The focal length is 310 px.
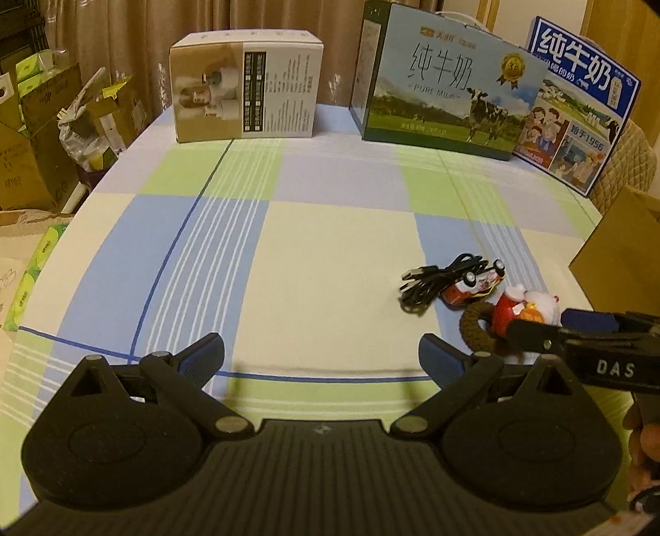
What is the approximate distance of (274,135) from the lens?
369mm

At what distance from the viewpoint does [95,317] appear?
0.18 metres

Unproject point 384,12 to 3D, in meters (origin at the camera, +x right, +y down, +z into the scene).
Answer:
(0.073, -0.294, 0.270)

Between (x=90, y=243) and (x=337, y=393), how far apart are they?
0.25 meters

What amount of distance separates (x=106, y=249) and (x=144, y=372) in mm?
205

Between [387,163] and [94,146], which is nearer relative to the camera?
[387,163]

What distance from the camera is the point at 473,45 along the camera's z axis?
28.8cm

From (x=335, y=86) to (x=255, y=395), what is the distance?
1295 mm

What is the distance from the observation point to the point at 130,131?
68.9 centimetres

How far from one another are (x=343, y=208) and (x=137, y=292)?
0.20m

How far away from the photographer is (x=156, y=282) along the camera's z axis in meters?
0.21

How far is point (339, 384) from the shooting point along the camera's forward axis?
0.588 feet

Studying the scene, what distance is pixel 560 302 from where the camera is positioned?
9.59 inches

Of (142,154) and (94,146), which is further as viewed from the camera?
(94,146)

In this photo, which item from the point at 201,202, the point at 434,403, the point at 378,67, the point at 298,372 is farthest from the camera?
the point at 378,67

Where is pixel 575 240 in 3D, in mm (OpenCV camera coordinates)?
(354, -30, 322)

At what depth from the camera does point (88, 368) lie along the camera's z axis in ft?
0.23

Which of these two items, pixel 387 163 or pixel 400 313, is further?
pixel 387 163

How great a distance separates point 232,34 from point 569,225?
1.757 feet

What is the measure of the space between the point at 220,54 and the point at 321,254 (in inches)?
9.95

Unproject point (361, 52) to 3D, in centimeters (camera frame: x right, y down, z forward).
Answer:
(5.7, -30.5, 37.1)

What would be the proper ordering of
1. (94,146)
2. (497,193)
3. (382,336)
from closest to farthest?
(382,336)
(497,193)
(94,146)

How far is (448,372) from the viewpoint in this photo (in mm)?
107
